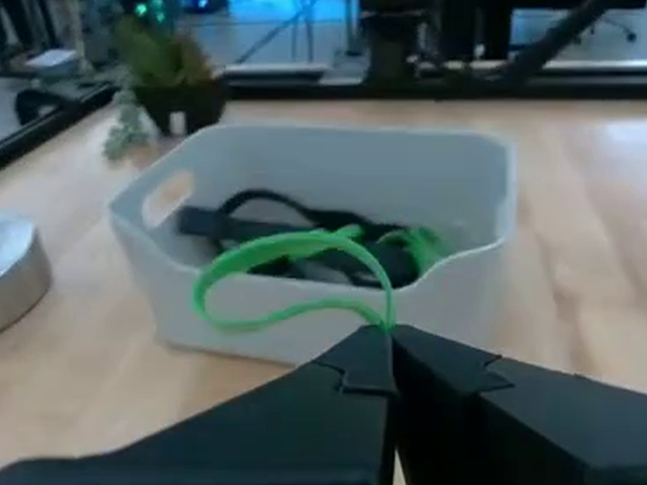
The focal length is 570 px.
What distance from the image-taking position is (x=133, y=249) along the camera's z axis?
272 mm

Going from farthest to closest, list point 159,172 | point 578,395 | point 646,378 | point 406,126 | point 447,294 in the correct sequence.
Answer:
point 406,126 > point 159,172 > point 646,378 > point 447,294 > point 578,395

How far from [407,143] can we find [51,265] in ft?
0.846

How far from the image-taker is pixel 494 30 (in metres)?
1.129

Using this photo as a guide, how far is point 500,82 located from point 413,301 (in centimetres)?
47.3

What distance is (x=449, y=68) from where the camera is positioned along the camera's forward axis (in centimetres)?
67.4

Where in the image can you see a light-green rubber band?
(286,259)

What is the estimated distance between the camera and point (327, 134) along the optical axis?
35.9 centimetres

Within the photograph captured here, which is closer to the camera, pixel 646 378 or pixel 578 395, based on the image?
pixel 578 395

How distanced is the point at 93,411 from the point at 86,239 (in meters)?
0.184

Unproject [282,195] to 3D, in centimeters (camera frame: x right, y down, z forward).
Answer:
(-2.7, -3.1, 38.0)

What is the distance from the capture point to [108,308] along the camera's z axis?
0.345 meters

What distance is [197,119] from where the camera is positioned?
593mm

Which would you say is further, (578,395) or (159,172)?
(159,172)

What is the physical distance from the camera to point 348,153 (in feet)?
1.181

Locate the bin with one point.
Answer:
(320, 226)

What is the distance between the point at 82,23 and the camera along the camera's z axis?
3.833m

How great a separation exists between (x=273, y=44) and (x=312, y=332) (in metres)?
3.516

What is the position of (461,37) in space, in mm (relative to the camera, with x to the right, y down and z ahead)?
(281, -417, 1144)
